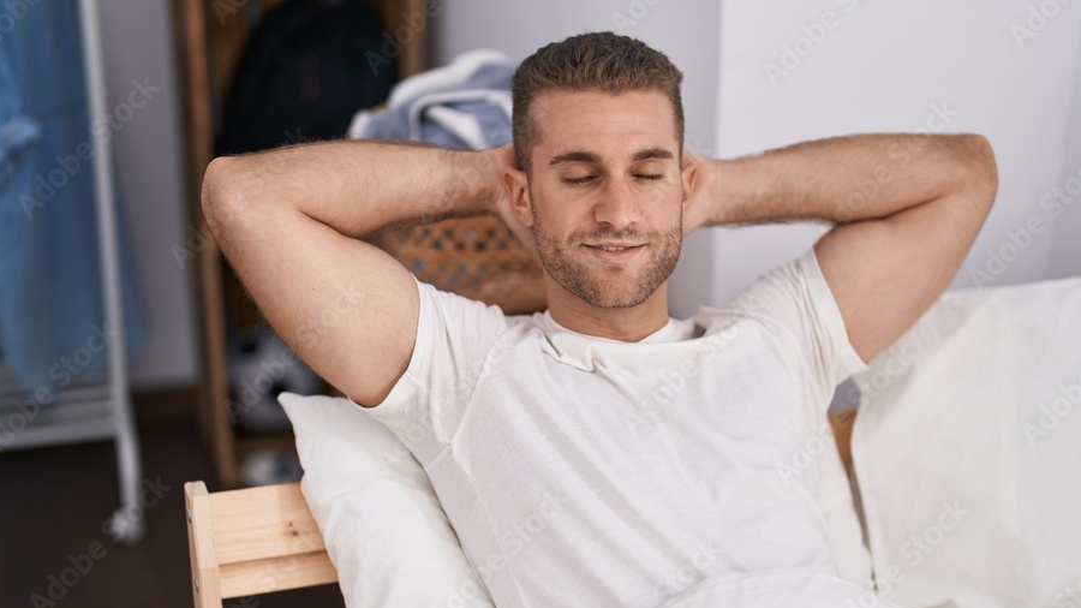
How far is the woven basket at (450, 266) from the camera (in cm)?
169.6
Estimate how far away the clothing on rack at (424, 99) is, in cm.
171.9
